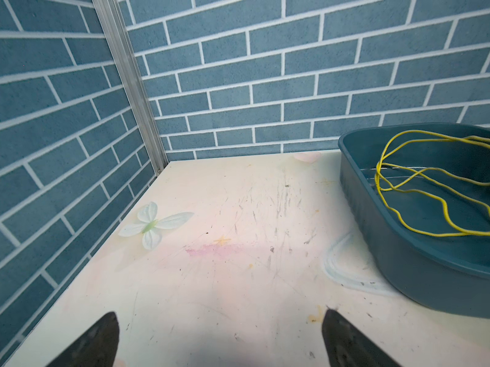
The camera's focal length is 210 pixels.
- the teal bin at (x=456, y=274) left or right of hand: right
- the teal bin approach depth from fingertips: 0.037 m
